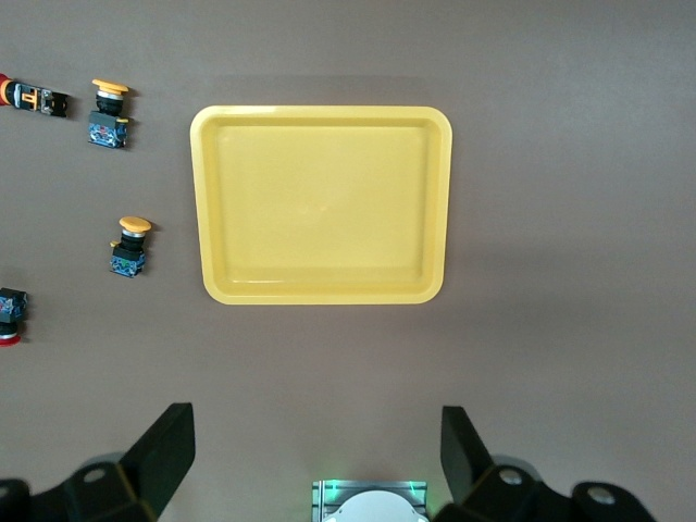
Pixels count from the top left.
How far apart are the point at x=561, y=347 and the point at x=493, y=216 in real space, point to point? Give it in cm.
about 24.1 cm

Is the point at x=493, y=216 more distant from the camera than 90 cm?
no

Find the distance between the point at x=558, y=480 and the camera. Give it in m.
about 0.719 m

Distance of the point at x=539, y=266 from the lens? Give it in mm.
about 615 mm

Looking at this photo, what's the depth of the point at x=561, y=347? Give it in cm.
about 65.1 cm

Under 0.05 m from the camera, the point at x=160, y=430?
no

